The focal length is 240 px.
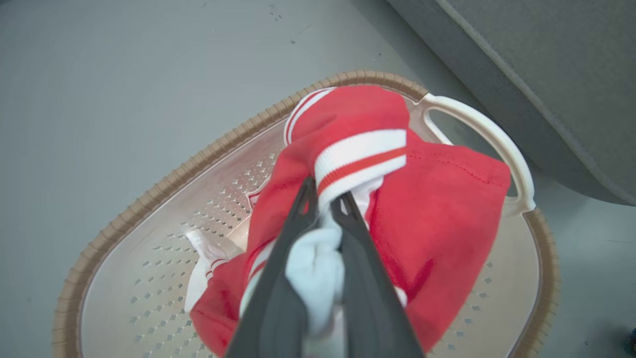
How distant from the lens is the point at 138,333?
0.506 feet

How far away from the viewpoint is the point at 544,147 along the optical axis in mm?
283

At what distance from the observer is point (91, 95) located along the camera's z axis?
331 mm

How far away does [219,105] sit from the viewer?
13.63 inches

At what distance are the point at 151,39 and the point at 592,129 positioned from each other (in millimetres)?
564

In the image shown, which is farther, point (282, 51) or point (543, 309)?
point (282, 51)

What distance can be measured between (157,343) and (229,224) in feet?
0.324

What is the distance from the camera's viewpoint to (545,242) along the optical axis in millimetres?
177

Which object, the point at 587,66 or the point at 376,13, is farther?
the point at 376,13

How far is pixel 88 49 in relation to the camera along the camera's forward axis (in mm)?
349

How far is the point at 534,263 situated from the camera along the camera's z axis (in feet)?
0.618

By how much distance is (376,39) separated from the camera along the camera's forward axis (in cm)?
40.5

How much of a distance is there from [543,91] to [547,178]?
0.199 meters

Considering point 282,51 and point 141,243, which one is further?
point 282,51

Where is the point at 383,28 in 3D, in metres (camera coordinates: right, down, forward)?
(0.111, -0.244, 0.413)

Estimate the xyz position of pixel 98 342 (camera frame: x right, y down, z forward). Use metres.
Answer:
(-0.125, 0.098, 0.129)

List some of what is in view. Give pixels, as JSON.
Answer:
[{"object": "basket", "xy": [170, 186]}]

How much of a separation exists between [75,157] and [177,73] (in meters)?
0.175
